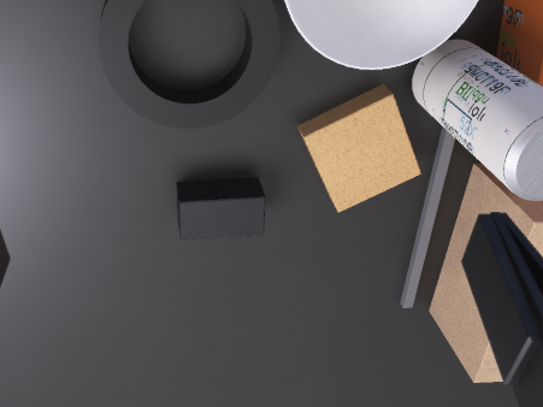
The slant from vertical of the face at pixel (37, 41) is 90°.
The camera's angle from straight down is 33°.
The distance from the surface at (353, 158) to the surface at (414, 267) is 13.2 centimetres.
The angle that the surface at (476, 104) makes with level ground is 90°.
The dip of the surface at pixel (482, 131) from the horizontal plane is 90°.
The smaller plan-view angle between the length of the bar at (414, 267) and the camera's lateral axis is 85°.
